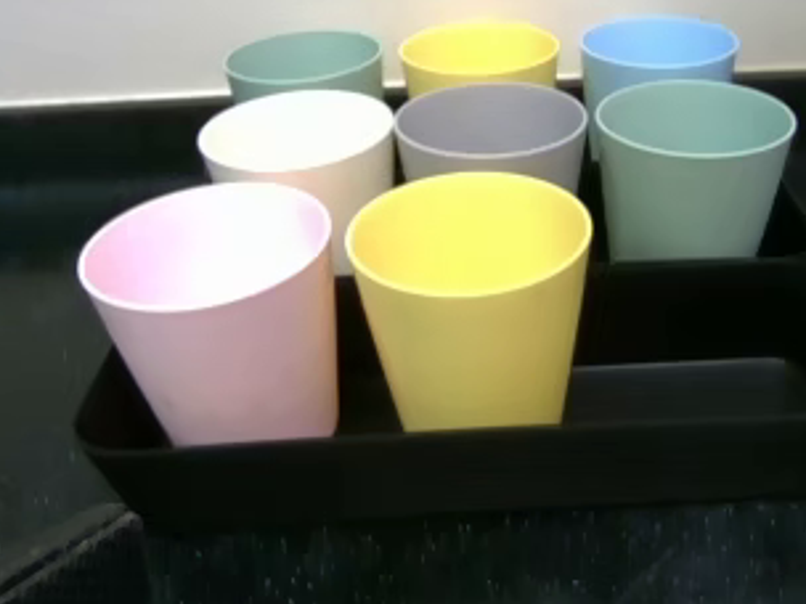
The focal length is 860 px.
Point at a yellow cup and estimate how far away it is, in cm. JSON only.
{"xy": [467, 242], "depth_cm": 30.3}
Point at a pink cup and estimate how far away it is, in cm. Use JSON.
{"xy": [202, 268], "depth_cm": 29.9}
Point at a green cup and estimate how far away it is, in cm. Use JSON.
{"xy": [698, 112], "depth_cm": 38.0}
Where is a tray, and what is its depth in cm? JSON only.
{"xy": [738, 385], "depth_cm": 34.0}
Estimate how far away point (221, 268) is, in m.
0.302
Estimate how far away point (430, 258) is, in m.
0.301
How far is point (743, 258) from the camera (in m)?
0.362
